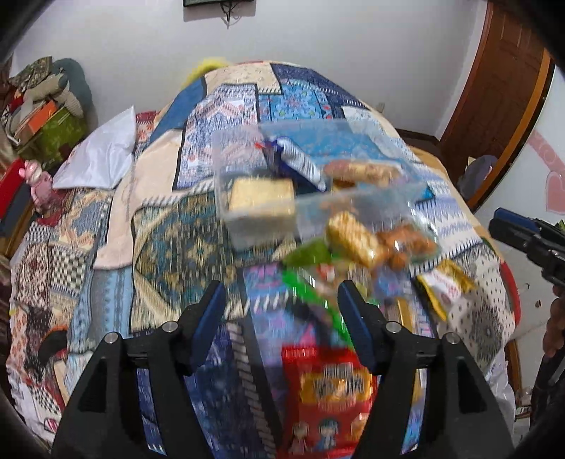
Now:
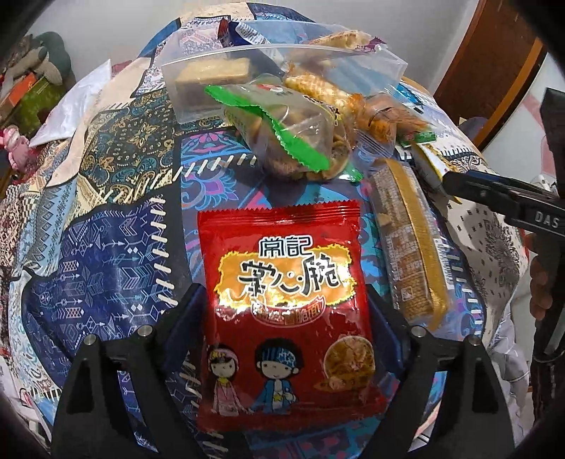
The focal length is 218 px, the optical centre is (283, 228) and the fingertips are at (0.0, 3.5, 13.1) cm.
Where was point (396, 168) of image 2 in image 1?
[403, 307]
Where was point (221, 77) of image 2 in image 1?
[273, 215]
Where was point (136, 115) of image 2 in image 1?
[187, 223]
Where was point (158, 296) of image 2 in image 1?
[246, 399]
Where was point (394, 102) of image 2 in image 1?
[412, 232]
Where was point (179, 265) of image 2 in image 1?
[262, 382]
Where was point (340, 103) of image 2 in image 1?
[372, 256]
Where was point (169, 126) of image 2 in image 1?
[226, 251]
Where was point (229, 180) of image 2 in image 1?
[288, 318]
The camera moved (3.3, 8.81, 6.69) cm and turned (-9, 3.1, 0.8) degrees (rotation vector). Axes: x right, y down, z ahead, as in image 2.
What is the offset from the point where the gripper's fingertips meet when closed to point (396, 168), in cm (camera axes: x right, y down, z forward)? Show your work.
Same point in image 1: (403, 307)
Lens distortion: too large to triangulate
Depth by eye ≈ 12.8 cm
Right of the camera ≈ 7.6 cm
Down from the camera ≈ -4.0 cm
Offset = (right, down, depth) - fingertips = (7.6, -4.0, 12.8) - (0.0, 3.5, 13.1) = (7.6, -7.5, -0.3) cm
Is that point where the fingertips would close? no
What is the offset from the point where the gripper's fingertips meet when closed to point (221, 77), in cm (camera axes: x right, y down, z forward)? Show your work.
Same point in image 1: (273, 215)
Lens distortion: too large to triangulate
Depth by eye ≈ 14.8 cm
Right of the camera ≈ -5.2 cm
Down from the camera ≈ -12.8 cm
Offset = (right, down, depth) - fingertips = (-5.2, -12.8, 14.8) - (0.0, 3.5, 13.1) = (-5.2, -16.3, 1.7) cm
Is that point where the fingertips would close? no
